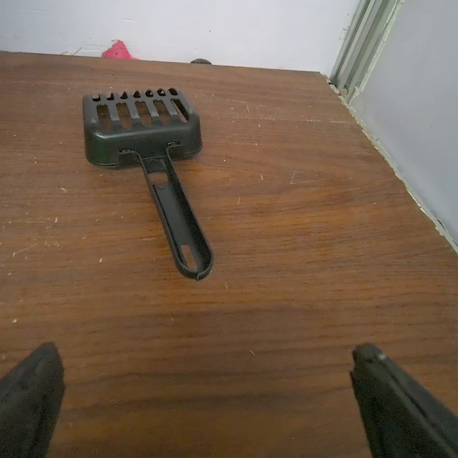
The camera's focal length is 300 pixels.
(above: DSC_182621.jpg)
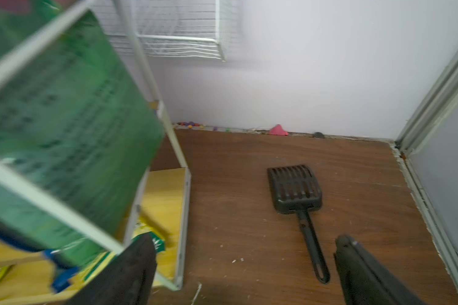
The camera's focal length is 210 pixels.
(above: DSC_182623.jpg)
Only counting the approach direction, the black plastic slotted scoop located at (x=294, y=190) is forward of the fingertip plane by 258 millimeters.
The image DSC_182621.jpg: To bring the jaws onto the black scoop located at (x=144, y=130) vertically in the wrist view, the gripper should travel 20 millimeters up.
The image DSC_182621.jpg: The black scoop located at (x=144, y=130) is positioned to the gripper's left.
